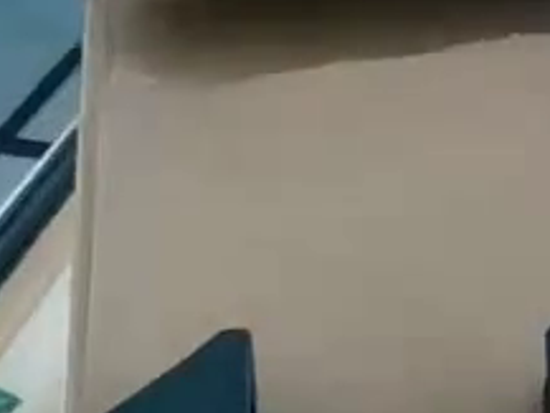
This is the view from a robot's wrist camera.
which farther pixel (x=401, y=178) vs pixel (x=135, y=95) = Pixel (x=135, y=95)
which farther pixel (x=427, y=206) vs pixel (x=204, y=24) = Pixel (x=204, y=24)
which farther pixel (x=163, y=183) vs pixel (x=330, y=323) = Pixel (x=163, y=183)
pixel (x=135, y=95) distance from pixel (x=163, y=183) = 3cm
distance from pixel (x=427, y=206) to pixel (x=97, y=279) = 6cm
camera range to pixel (x=97, y=279) = 14cm
est. distance pixel (x=204, y=24) to pixel (x=330, y=323) = 10cm
